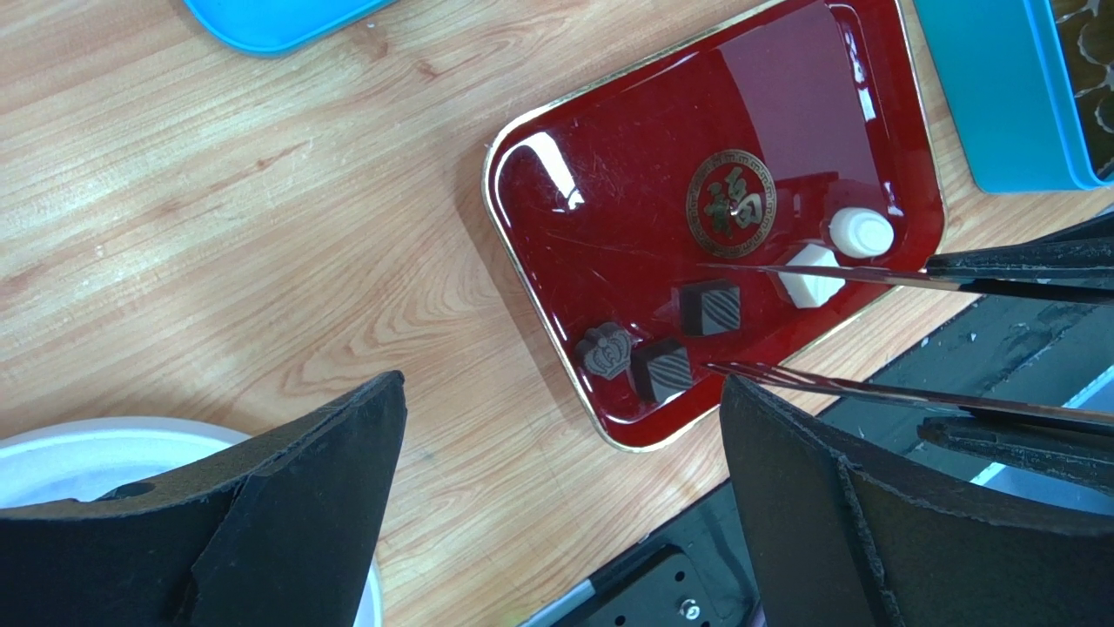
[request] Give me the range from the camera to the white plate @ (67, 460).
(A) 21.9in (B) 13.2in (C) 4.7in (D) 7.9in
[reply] D
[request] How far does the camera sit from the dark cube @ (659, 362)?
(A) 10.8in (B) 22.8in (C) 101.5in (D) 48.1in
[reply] A
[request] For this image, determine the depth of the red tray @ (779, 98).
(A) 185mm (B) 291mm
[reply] B
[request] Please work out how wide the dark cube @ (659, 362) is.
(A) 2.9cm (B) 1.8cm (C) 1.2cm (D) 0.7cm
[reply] A
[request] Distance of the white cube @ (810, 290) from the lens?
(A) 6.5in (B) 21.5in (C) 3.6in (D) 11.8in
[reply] D
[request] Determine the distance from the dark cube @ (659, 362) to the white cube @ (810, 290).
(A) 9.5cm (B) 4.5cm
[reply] A
